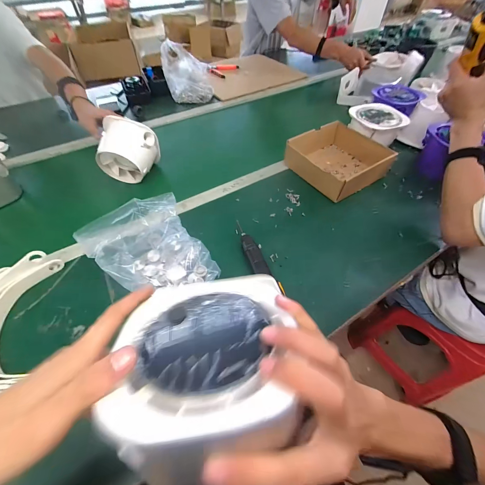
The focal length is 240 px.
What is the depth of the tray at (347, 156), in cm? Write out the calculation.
Opposite edges: (305, 132), (373, 183)
Real size ~ 22.7 cm
Size in pixels = sqrt((373 - 305)**2 + (183 - 132)**2) = 85 px
Depth = focal length * real size / size in pixels = 240 * 22.7 / 85 = 64.1 cm
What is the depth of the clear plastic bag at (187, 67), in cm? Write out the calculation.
Opposite edges: (167, 38), (182, 104)
Real size ~ 25.6 cm
Size in pixels = sqrt((182 - 167)**2 + (104 - 38)**2) = 68 px
Depth = focal length * real size / size in pixels = 240 * 25.6 / 68 = 90.4 cm
